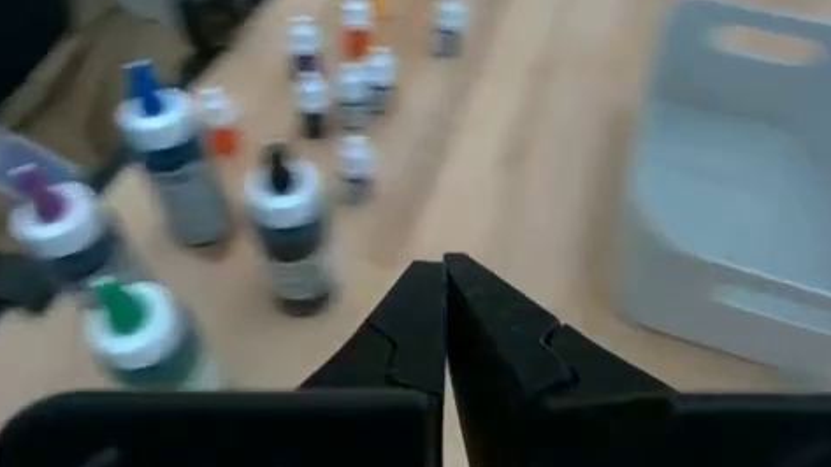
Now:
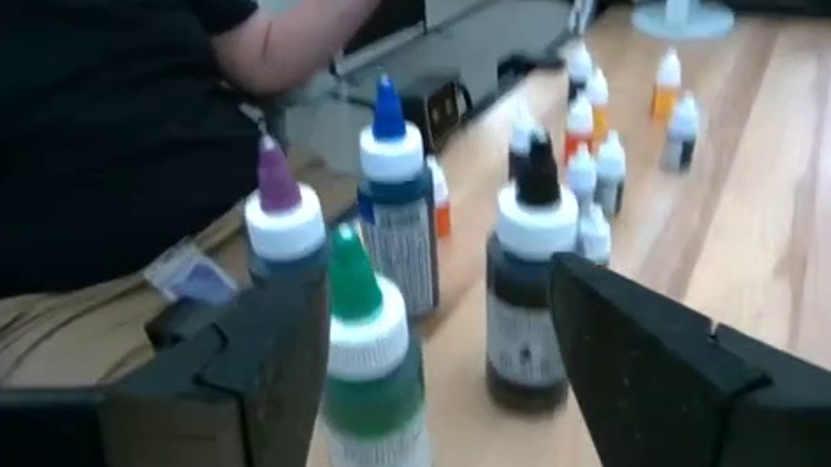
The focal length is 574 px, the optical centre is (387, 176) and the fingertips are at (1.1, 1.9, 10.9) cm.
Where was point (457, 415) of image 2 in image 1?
[247, 322]
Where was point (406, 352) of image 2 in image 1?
[177, 340]
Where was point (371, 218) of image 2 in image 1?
[150, 172]
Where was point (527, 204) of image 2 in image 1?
[274, 191]
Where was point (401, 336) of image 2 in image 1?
[169, 334]
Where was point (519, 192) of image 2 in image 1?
[266, 181]
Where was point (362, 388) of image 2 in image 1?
[145, 373]
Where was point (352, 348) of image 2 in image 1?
[130, 354]
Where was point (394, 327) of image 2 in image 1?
[162, 333]
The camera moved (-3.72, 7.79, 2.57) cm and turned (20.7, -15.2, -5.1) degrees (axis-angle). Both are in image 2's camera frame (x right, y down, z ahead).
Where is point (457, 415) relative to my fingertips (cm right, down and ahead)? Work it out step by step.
Match in image 1: (247, 322)
Lens distortion: small
Corrected for the turn = (247, 322) rotated by (-20.7, 15.2, 5.1) degrees = (369, 559)
Parallax in y = 559 - 415 = 144 px
Pixels from centre = 559 - 176 = 383 px
Depth = (focal length × move down - pixels from centre × move ahead) / parallax = (574 × 7.79 - 383 × 2.57) / 144 = (4471.46 - 984.31) / 144 = 3487.15 / 144 = 24.2 cm
Right of the camera = (x - centre x) × depth / focal length = (457 - 387) × 24.2 / 574 = 3.0 cm
Down from the camera = (y - centre y) × depth / focal length = (415 - 176) × 24.2 / 574 = 10.1 cm
Offset = (right, down, depth) - fingertips = (3.0, 10.1, 24.2) - (1.1, 1.9, 10.9) = (1.9, 8.2, 13.3) cm
Between the fingers? no
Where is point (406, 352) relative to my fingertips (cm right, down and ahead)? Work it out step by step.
Match in image 1: (177, 340)
Lens distortion: small
Corrected for the turn = (177, 340) rotated by (-20.7, 15.2, 5.1) degrees = (292, 565)
Parallax in y = 565 - 352 = 213 px
Pixels from centre = 565 - 176 = 389 px
Depth = (focal length × move down - pixels from centre × move ahead) / parallax = (574 × 7.79 - 389 × 2.57) / 213 = (4471.46 - 999.73) / 213 = 3471.73 / 213 = 16.3 cm
Right of the camera = (x - centre x) × depth / focal length = (406 - 387) × 16.3 / 574 = 0.5 cm
Down from the camera = (y - centre y) × depth / focal length = (352 - 176) × 16.3 / 574 = 5.0 cm
Offset = (right, down, depth) - fingertips = (0.5, 5.0, 16.3) - (1.1, 1.9, 10.9) = (-0.6, 3.1, 5.4) cm
Between the fingers? no
